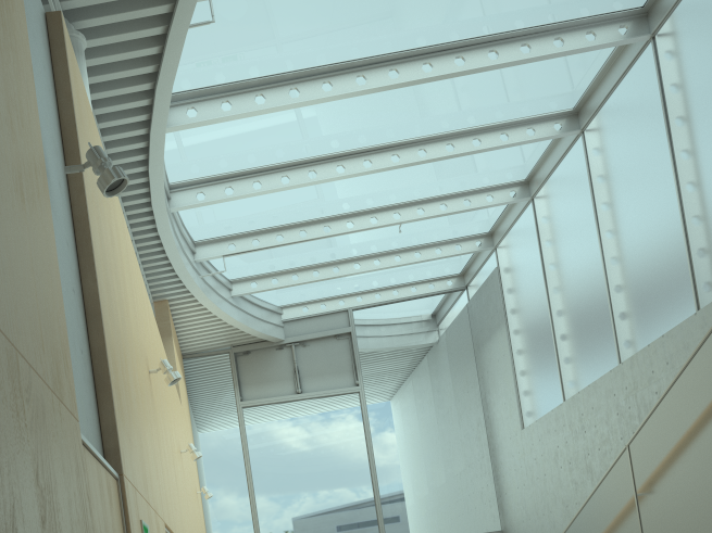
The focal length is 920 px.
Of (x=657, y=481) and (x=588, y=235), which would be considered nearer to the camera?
(x=657, y=481)

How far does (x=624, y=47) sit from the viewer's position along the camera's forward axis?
396 inches

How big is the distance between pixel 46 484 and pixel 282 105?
6.99m

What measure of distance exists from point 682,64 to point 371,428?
7.57 metres

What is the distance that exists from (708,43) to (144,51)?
4532 mm

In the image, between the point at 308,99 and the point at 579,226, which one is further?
the point at 579,226

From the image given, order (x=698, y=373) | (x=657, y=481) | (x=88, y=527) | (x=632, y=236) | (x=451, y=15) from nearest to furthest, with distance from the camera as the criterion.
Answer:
1. (x=88, y=527)
2. (x=698, y=373)
3. (x=657, y=481)
4. (x=451, y=15)
5. (x=632, y=236)

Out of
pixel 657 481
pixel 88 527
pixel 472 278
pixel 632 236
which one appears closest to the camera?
pixel 88 527

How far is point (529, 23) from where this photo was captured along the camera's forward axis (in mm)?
9217

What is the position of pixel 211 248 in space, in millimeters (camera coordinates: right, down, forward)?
(-1793, -220, 12006)

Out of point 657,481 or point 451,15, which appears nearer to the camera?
point 657,481

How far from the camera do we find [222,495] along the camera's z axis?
14224 millimetres

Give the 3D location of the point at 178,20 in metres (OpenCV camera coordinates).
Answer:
(-1.18, -1.54, 6.79)

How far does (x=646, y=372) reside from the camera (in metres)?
9.58

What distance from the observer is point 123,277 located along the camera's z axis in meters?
5.54

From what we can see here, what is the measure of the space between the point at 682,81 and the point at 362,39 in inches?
108

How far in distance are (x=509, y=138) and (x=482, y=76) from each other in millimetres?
1258

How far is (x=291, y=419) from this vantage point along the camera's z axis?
48.5ft

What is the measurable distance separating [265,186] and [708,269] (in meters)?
4.50

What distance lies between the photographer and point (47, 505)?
6.85 feet

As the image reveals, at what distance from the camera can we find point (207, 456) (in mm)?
14422

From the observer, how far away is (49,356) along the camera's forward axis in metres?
2.51

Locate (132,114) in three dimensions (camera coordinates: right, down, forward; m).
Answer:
(-1.76, -1.14, 7.84)
